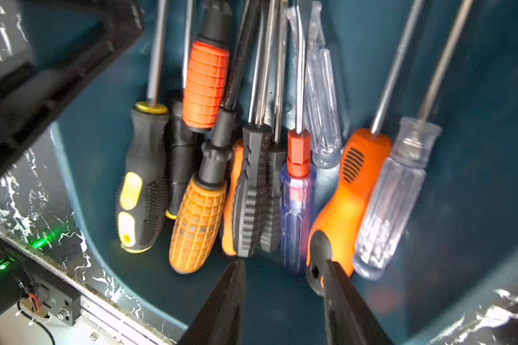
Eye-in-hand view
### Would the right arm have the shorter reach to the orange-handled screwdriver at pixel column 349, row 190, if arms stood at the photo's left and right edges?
yes

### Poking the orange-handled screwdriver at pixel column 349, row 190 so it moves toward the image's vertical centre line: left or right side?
right

